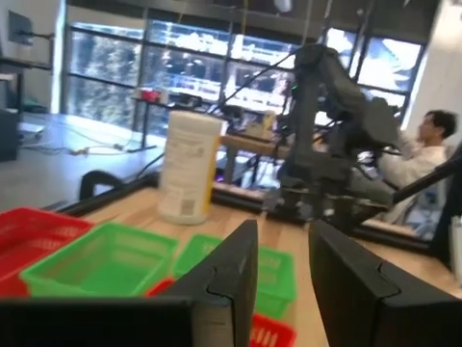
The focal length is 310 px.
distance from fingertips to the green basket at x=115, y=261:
0.398 metres
